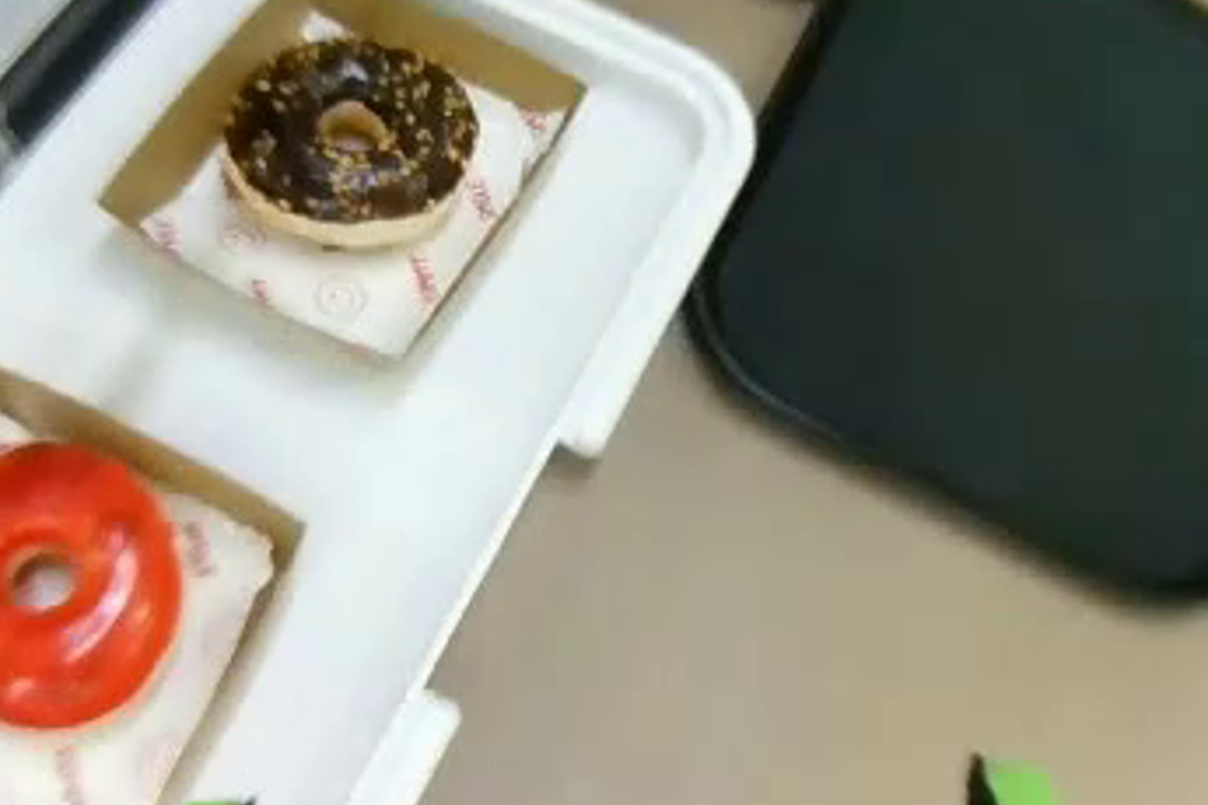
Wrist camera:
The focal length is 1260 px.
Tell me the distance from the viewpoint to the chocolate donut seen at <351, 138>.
~45.2 cm
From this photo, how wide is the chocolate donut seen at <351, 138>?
~8.9 cm
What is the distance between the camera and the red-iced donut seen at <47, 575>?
~37.9 cm
